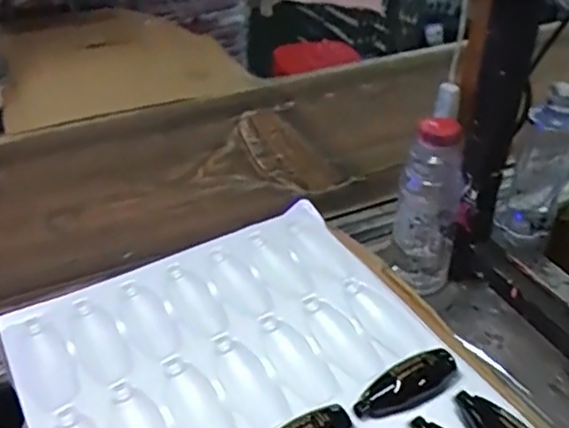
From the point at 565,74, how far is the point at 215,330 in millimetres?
1004

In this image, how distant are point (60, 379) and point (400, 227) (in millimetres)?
367

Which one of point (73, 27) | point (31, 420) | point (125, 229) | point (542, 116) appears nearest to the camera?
point (31, 420)

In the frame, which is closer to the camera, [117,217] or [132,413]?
[132,413]

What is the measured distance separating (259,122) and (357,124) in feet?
0.652

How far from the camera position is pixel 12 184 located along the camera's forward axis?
982mm

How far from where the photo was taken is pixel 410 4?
1724 millimetres

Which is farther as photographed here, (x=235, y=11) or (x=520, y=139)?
(x=235, y=11)

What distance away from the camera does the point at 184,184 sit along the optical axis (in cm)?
93.2

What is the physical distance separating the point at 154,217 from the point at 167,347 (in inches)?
13.09

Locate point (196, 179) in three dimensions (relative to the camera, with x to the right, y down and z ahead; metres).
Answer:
(-0.136, -0.053, 0.941)

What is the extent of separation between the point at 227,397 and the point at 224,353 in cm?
5.1

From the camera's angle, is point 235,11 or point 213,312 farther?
point 235,11

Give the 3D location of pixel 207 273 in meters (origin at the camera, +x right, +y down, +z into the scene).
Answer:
(-0.084, 0.065, 0.662)

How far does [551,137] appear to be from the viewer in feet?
1.978

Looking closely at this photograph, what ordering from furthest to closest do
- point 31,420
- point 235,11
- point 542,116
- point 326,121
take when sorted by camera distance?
point 235,11 → point 326,121 → point 542,116 → point 31,420

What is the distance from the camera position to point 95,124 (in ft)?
3.453

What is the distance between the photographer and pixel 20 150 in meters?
0.995

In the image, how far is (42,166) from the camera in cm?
100.9

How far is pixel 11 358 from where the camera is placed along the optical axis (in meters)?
0.591

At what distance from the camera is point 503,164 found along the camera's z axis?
24.51 inches

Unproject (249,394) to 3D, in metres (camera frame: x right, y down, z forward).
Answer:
(-0.031, 0.163, 0.547)

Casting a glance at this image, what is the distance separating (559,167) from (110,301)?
0.481m
